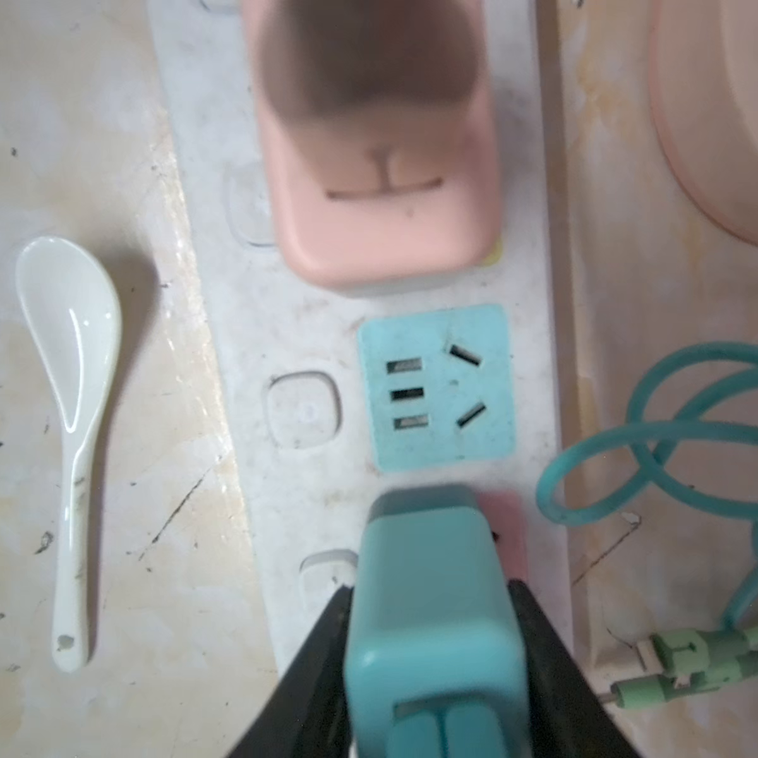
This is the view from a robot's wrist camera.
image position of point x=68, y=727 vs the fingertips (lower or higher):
lower
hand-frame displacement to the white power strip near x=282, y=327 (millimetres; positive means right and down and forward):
-31, -51, 26
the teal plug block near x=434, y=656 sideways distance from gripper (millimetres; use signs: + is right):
2
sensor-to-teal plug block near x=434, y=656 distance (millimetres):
63
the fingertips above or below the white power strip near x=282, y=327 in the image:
below
